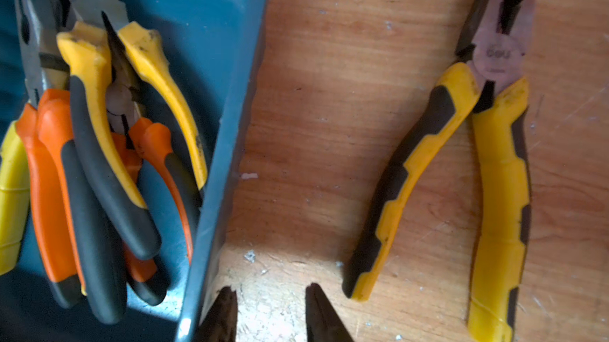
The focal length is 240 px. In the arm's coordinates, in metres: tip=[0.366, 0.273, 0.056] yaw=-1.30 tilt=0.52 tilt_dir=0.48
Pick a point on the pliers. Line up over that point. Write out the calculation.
Pliers: pixel (481, 87)
Where the gripper would land: (280, 262)
Error right in the picture ≈ 0.097 m
Error up in the picture ≈ 0.085 m
Picture right, in the arm's axes = (cos(yaw), sin(yaw)) = (cos(-1.30), sin(-1.30)) = (0.267, -0.964)
Picture up, in the arm's axes = (-sin(yaw), cos(yaw)) = (0.964, 0.267)
Move = error right × picture right + error up × picture up = 0.097 × (0.267, -0.964) + 0.085 × (0.964, 0.267) = (0.108, -0.071) m
Goal = tip + move = (0.366, 0.273) + (0.108, -0.071) = (0.474, 0.202) m
Length of the move = √(0.108² + (-0.071)²) = 0.129 m
Lined up already (within 0.02 m)? 0.129 ≥ 0.02, so no
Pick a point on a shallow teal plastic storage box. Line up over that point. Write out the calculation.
Shallow teal plastic storage box: pixel (7, 332)
Where the gripper would land: (280, 262)
Error right in the picture ≈ -0.165 m
Error up in the picture ≈ -0.045 m
Picture right, in the arm's axes = (cos(yaw), sin(yaw)) = (cos(-1.30), sin(-1.30)) = (0.267, -0.964)
Picture up, in the arm's axes = (-sin(yaw), cos(yaw)) = (0.964, 0.267)
Move = error right × picture right + error up × picture up = -0.165 × (0.267, -0.964) + (-0.045) × (0.964, 0.267) = (-0.087, 0.147) m
Goal = tip + move = (0.366, 0.273) + (-0.087, 0.147) = (0.279, 0.420) m
Length of the move = √((-0.087)² + 0.147²) = 0.171 m
Lined up already (within 0.02 m)? 0.171 ≥ 0.02, so no
